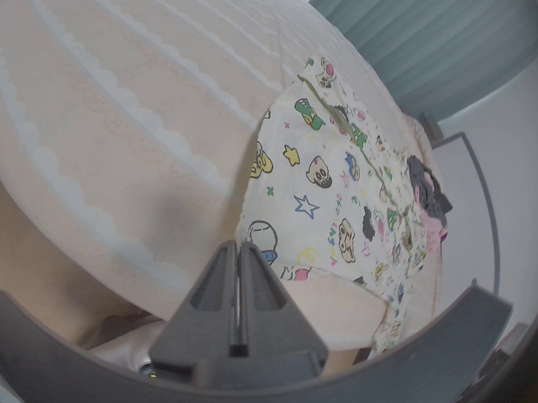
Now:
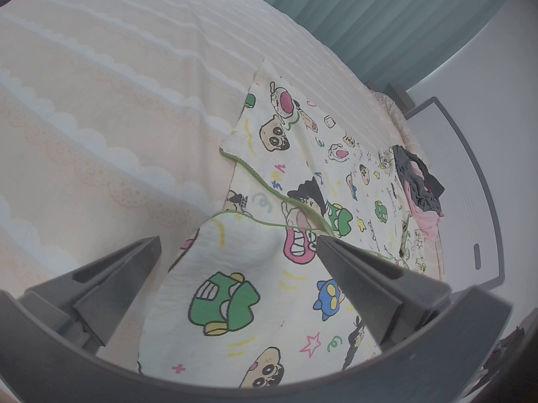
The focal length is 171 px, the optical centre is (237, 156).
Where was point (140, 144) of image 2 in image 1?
[253, 59]
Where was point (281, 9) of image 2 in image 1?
[333, 22]
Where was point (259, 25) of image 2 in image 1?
[313, 29]
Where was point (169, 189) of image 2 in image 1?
[266, 80]
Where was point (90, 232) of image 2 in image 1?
[230, 77]
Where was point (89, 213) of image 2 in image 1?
[230, 71]
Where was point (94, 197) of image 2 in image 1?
[233, 67]
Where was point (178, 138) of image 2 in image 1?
[270, 65]
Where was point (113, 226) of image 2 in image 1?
[241, 80]
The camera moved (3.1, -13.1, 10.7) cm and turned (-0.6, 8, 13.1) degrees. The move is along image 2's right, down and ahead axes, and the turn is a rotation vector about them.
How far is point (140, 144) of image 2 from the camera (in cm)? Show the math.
In image 1: (253, 59)
Lens distortion: too large to triangulate
Depth by eye ≈ 11.5 cm
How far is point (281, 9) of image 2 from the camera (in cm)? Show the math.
In image 1: (333, 22)
Lens distortion: too large to triangulate
Depth by eye ≈ 100.8 cm
